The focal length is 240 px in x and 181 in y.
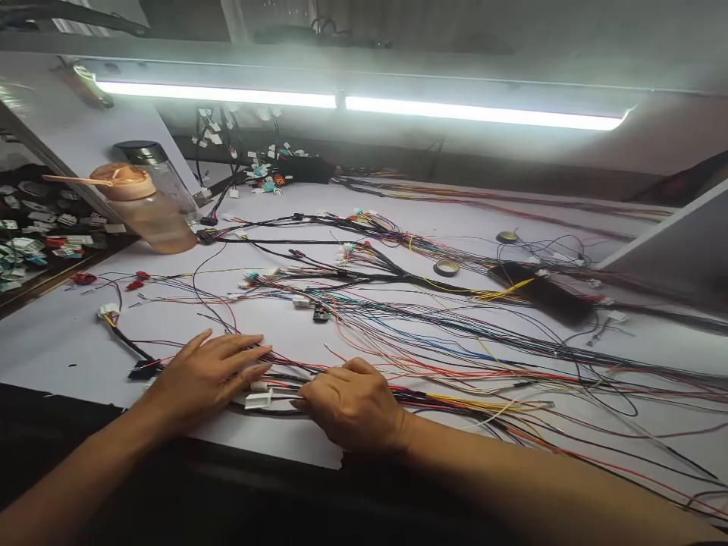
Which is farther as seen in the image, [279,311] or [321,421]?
[279,311]

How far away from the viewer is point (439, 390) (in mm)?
295

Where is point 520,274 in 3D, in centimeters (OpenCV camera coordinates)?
(29.4, 0.3, 45.7)

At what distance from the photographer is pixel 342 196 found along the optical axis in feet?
2.284

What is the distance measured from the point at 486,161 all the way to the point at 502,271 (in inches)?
54.64

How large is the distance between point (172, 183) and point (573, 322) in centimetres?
80.4

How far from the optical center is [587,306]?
0.416m

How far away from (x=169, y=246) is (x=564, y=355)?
707mm

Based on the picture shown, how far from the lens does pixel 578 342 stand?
1.213 ft

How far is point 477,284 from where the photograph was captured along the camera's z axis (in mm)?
439

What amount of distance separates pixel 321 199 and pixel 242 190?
249 millimetres

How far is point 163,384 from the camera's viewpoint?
0.227m

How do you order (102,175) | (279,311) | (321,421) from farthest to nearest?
1. (279,311)
2. (102,175)
3. (321,421)

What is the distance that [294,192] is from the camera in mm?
703

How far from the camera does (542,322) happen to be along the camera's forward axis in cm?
39.1

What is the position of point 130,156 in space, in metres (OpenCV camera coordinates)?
(-0.405, -0.270, 0.404)

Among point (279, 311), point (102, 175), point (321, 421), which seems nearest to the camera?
point (321, 421)

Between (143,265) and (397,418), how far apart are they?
0.526m

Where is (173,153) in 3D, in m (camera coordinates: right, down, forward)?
(-0.433, -0.362, 0.531)

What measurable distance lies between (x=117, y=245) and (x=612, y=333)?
925mm

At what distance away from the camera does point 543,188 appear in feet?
4.800

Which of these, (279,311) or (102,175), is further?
(279,311)
